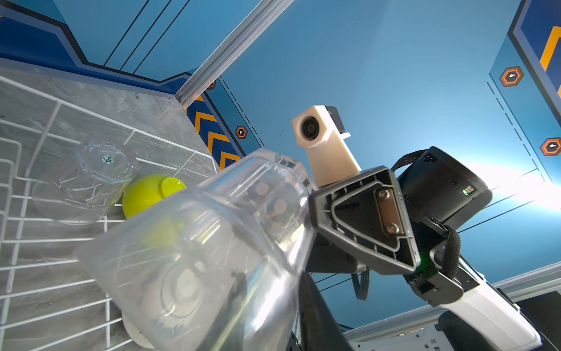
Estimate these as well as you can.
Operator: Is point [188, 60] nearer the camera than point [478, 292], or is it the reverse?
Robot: point [478, 292]
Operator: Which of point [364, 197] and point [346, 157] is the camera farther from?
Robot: point [346, 157]
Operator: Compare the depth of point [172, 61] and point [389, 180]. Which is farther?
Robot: point [172, 61]
